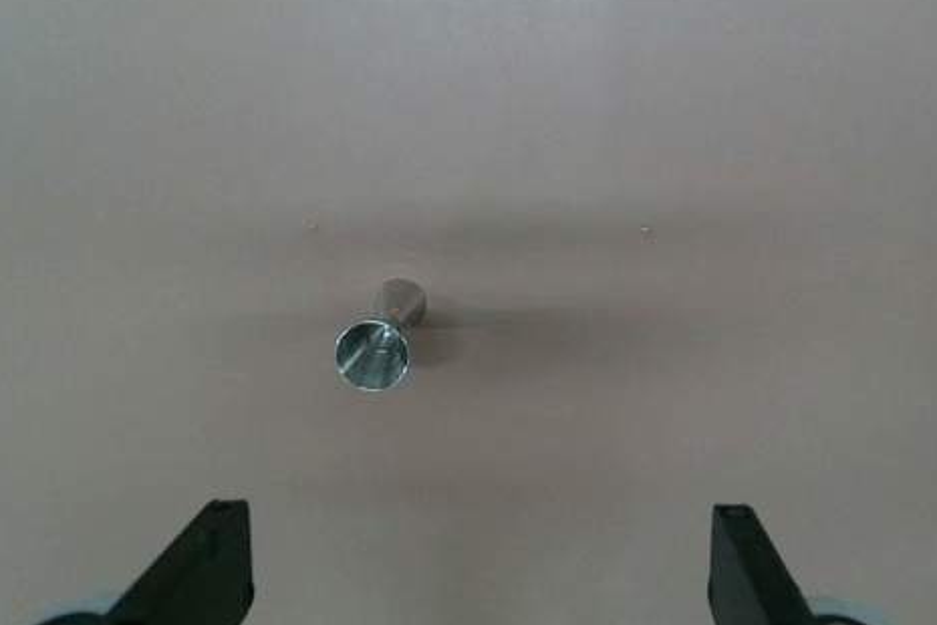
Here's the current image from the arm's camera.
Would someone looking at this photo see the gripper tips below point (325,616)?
No.
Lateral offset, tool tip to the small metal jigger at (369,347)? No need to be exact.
About 4 in to the left.
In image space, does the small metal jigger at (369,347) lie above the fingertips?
Yes.
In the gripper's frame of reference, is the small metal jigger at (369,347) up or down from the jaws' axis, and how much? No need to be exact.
It's 2 in down.
